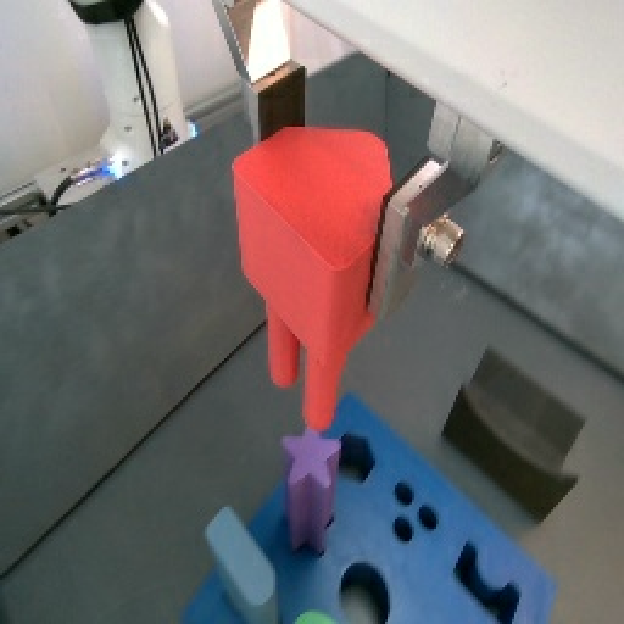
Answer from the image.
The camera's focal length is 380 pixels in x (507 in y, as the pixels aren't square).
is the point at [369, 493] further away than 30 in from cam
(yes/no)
no
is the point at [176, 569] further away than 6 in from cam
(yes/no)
yes
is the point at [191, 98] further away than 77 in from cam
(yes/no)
no
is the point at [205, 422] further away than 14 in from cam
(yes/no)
yes
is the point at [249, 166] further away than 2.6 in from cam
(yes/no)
yes
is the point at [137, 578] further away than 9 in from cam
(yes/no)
yes
